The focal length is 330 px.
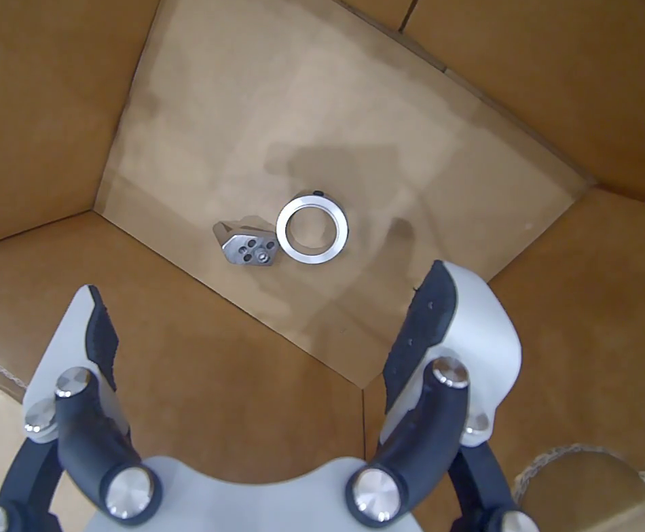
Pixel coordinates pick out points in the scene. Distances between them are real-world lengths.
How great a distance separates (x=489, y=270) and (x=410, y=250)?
57 millimetres

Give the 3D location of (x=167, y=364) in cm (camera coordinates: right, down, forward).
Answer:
(-10.0, 6.3, 19.1)

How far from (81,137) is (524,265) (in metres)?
0.310

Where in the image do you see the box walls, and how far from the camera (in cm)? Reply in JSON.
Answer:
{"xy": [1, 80], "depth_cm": 12.5}

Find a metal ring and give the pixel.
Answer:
(314, 229)

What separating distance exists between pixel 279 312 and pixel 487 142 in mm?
193

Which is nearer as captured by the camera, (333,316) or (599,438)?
(599,438)

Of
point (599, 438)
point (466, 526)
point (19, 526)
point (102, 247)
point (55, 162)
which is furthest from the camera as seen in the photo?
point (102, 247)

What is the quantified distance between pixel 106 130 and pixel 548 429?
318mm

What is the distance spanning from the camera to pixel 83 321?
87mm

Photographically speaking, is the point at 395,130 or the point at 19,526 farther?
the point at 395,130

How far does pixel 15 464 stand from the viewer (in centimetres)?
6.1

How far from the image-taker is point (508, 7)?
4.20 inches

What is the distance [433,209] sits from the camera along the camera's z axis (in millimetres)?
232

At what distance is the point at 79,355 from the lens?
7.9cm

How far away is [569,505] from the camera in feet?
0.396

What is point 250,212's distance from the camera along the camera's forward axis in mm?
244

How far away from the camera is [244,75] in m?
0.209

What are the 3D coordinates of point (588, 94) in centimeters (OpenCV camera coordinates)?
(9.7, -6.2, 12.5)

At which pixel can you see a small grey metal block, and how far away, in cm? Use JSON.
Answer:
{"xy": [246, 248], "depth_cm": 23.3}
